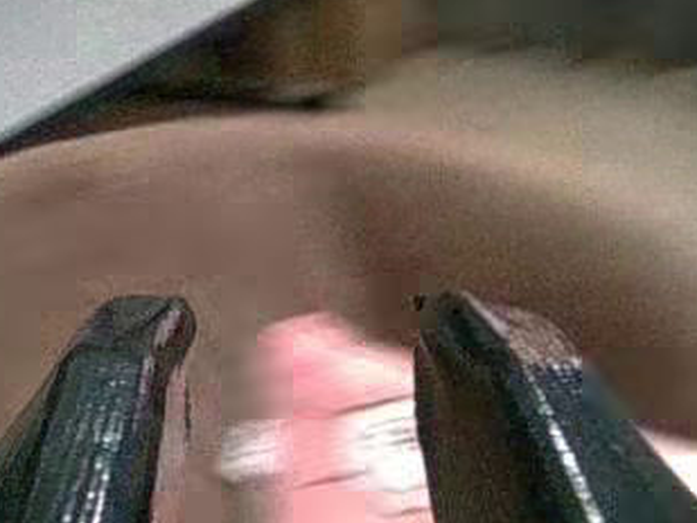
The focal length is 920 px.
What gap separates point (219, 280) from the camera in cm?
49.1

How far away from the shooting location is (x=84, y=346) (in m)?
0.079

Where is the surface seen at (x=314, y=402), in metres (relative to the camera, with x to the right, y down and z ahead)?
(-0.018, 0.073, 0.482)

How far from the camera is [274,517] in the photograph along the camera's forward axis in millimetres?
450

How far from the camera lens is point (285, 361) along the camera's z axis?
0.498 meters

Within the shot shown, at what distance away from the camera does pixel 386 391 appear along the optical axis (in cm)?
46.9

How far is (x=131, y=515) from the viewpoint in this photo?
0.064 meters

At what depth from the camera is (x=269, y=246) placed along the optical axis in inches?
20.54

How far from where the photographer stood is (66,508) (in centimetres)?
6.2

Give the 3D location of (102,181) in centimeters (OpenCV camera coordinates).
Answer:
(-12.9, -4.2, 47.3)

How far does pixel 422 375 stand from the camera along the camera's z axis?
0.102 metres

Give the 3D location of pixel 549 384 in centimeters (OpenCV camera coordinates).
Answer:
(1.6, 1.0, 7.8)
